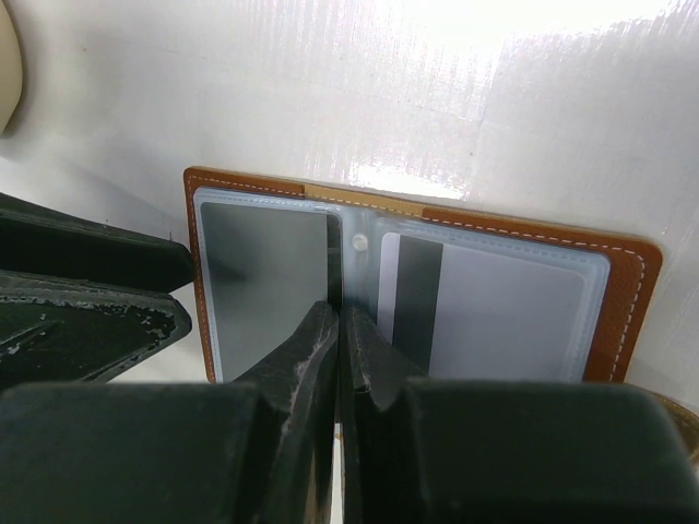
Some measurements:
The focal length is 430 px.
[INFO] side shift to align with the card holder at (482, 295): Right 4.0 cm
